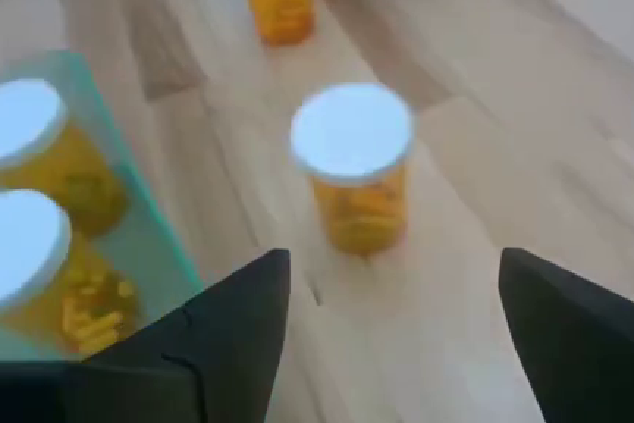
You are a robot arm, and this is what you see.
Q1. Determine the physical width of the pill bottle seen at (354, 122).
A1. around 3.7 centimeters

